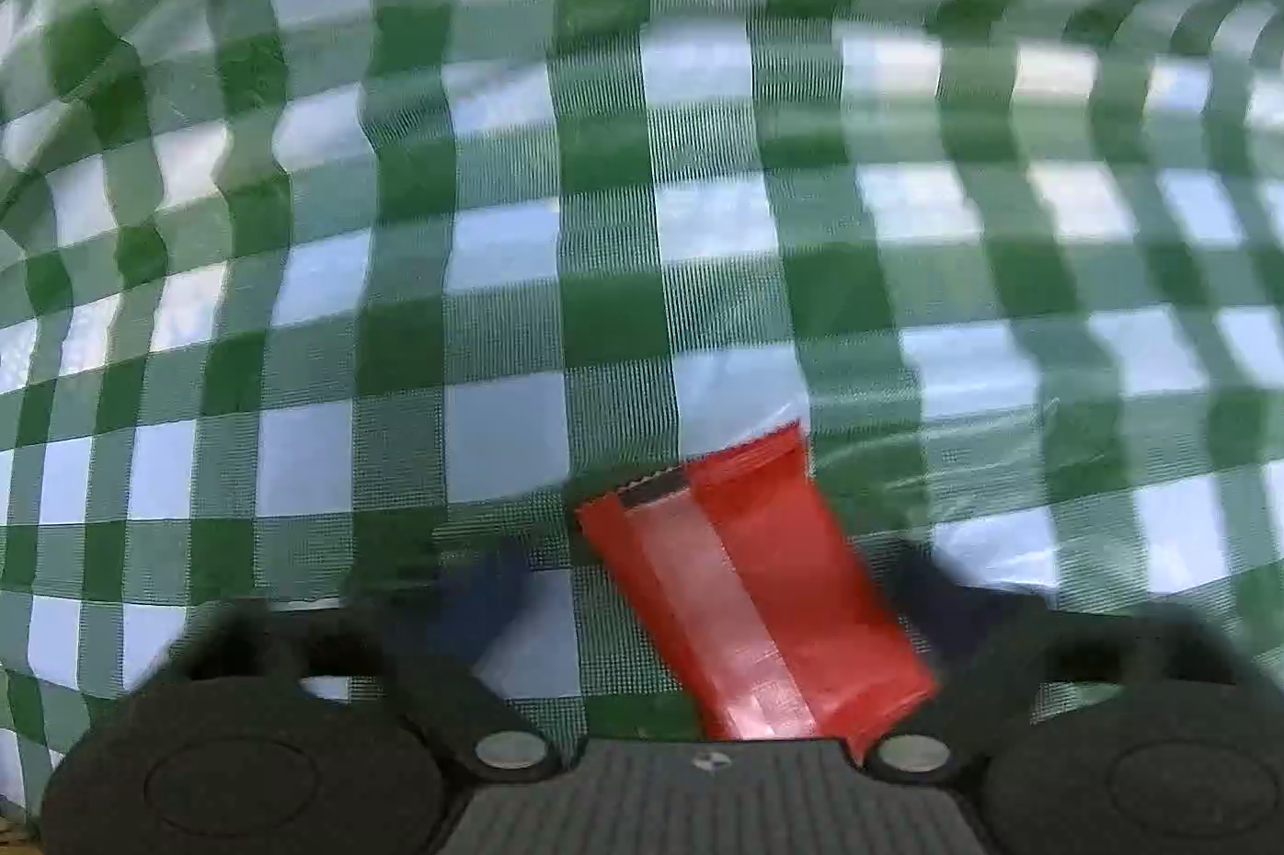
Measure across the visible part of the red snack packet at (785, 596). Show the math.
Physical size ≈ 4.6 cm
Edge pixels: (666, 660), (856, 559)
Apparent size = √((856 - 666)² + (660 - 559)²) = 215 px
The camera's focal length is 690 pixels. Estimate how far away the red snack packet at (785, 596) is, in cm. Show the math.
Distance from the camera = focal length · physical size / apparent size = 690 · 4.6 / 215 = 14.8 cm
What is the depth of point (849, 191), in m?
0.189
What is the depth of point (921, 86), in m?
0.189
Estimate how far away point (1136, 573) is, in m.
0.148
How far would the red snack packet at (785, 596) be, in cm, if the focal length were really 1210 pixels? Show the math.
Distance from the camera = focal length · physical size / apparent size = 1210 · 4.6 / 215 = 25.9 cm
